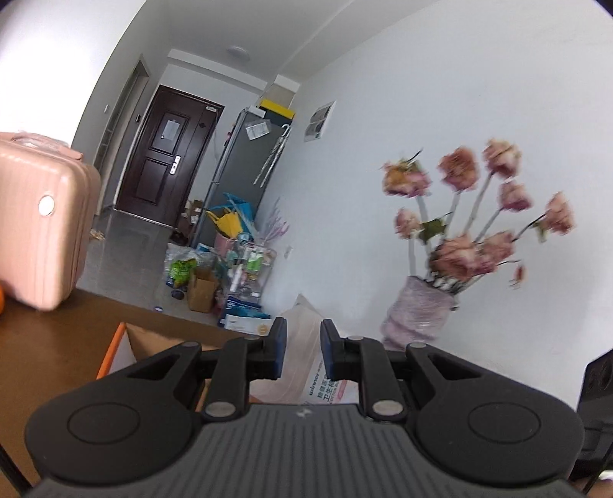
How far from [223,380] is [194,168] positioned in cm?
462.3

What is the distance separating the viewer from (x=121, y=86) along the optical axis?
7.240 feet

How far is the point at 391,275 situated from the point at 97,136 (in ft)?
10.101

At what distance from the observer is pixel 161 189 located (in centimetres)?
400.9

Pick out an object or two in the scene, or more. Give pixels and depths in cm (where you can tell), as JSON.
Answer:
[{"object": "cotton swab bag", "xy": [303, 368]}, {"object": "vase", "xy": [418, 314], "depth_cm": 56.0}, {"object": "pink suitcase", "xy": [38, 230]}]

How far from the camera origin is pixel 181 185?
411.5 centimetres

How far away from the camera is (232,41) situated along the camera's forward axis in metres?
2.674

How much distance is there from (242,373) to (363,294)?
1.089 meters

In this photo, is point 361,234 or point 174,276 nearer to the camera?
point 361,234

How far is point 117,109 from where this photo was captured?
257.0cm

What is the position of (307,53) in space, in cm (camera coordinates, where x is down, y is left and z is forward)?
(-209.2, -1.8, 241.9)

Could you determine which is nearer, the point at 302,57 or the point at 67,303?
the point at 67,303

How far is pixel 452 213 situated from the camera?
824 millimetres

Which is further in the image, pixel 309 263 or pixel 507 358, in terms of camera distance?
pixel 309 263

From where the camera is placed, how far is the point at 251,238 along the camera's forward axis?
89.75 inches

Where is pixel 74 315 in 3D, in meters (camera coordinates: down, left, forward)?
(0.096, 0.375, 0.346)

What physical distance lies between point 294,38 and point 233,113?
204.8cm

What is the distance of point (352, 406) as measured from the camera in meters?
0.061
